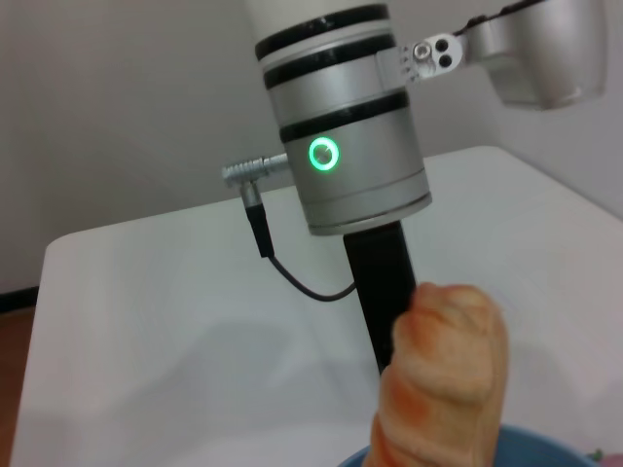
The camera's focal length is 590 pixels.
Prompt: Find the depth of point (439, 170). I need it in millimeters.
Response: 752 mm

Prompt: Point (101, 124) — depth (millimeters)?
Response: 1191 mm

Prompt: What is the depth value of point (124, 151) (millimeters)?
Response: 1224 mm

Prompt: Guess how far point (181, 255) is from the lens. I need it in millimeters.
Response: 624 mm

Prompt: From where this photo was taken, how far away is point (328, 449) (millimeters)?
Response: 395 mm

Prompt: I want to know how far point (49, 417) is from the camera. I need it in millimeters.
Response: 441 mm

